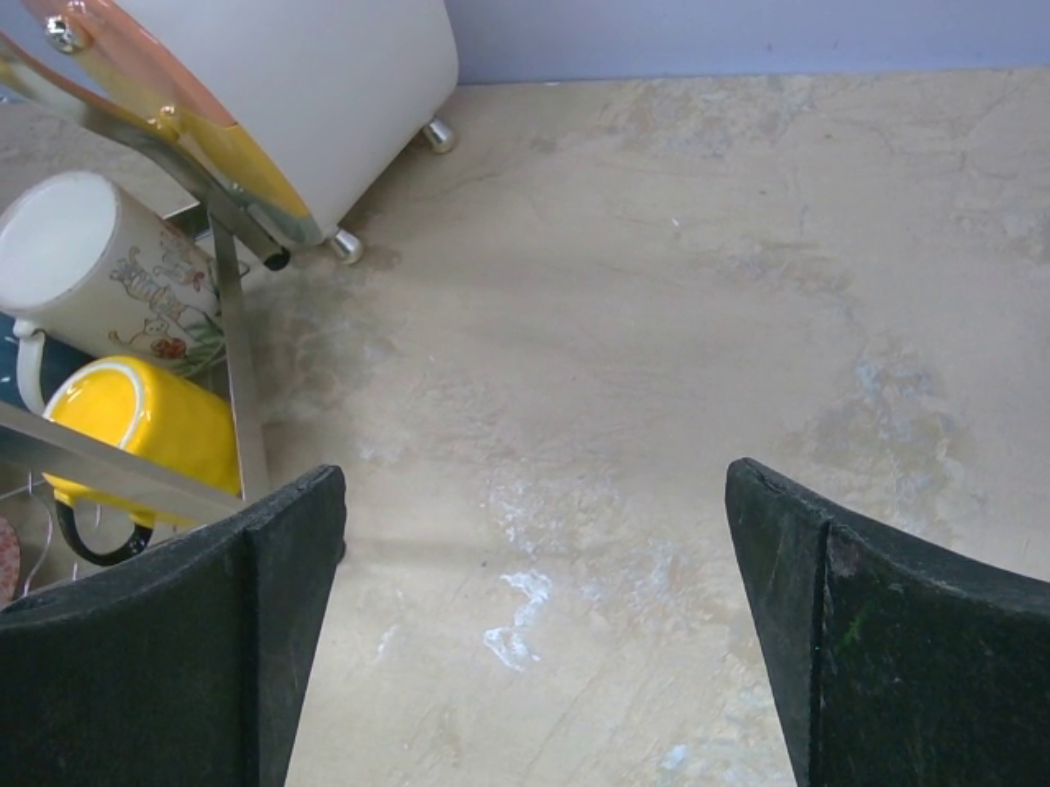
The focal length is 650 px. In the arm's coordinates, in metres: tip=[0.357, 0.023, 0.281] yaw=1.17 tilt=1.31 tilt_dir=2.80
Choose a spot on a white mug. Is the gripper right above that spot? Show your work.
White mug: pixel (100, 277)
Where the gripper would land: (636, 601)
Offset right in the picture ~ -0.281 m
Offset up in the picture ~ 0.170 m
Picture right, in the arm's axes = (cos(yaw), sin(yaw)) = (cos(1.17), sin(1.17)) = (0.390, 0.921)
Picture up, in the arm's axes = (-sin(yaw), cos(yaw)) = (-0.921, 0.390)
Move = offset right * picture right + offset up * picture up = -0.281 * (0.390, 0.921) + 0.170 * (-0.921, 0.390) = (-0.266, -0.193) m
New position = tip + move = (0.357, 0.023) + (-0.266, -0.193) = (0.091, -0.170) m
Length of the move = sqrt((-0.266)**2 + (-0.193)**2) = 0.329 m
Lined up (within 0.02 m)? 0.329 >= 0.02, so no
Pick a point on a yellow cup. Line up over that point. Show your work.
Yellow cup: pixel (125, 402)
Where the gripper would land: (636, 601)
Offset right in the picture ~ -0.261 m
Offset up in the picture ~ 0.097 m
Picture right, in the arm's axes = (cos(yaw), sin(yaw)) = (cos(1.17), sin(1.17)) = (0.390, 0.921)
Picture up, in the arm's axes = (-sin(yaw), cos(yaw)) = (-0.921, 0.390)
Move = offset right * picture right + offset up * picture up = -0.261 * (0.390, 0.921) + 0.097 * (-0.921, 0.390) = (-0.191, -0.203) m
New position = tip + move = (0.357, 0.023) + (-0.191, -0.203) = (0.166, -0.180) m
Length of the move = sqrt((-0.191)**2 + (-0.203)**2) = 0.279 m
Lined up before moving (within 0.02 m)? 0.279 >= 0.02, so no
